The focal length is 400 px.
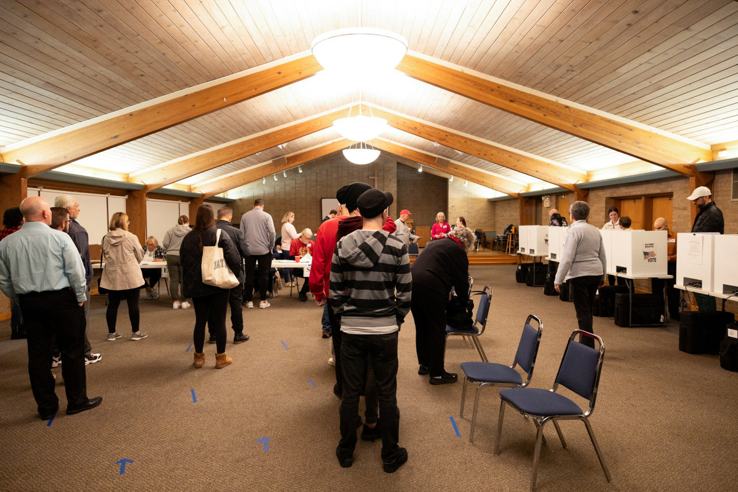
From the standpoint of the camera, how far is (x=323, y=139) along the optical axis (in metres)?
12.3

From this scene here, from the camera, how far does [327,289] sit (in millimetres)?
2934

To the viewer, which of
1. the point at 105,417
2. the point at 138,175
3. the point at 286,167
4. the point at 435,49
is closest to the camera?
the point at 105,417

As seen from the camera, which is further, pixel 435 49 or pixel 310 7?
pixel 435 49

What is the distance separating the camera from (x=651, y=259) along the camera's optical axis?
5.42 m

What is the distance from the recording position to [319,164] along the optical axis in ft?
53.4

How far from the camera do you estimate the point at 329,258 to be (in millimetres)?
2947

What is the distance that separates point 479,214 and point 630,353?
1266cm

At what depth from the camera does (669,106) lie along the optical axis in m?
5.33

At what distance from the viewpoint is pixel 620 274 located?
5.54 metres

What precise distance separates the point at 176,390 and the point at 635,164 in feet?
28.9

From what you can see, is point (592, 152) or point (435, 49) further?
point (592, 152)

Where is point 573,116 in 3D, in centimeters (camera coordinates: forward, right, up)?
(607, 311, 196)

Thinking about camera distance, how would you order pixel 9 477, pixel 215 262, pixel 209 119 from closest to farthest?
pixel 9 477
pixel 215 262
pixel 209 119

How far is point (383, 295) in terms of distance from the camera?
83.0 inches

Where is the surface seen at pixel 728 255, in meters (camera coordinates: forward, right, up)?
(3.98, 3.58, -0.09)

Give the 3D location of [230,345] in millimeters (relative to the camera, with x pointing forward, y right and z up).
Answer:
(4668, -1613, -1158)

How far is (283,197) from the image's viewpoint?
16.1 meters

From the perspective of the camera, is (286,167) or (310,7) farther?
(286,167)

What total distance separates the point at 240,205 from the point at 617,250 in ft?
44.5

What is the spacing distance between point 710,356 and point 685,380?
100cm

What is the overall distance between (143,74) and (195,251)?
2.81 metres

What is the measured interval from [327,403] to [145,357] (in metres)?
2.33
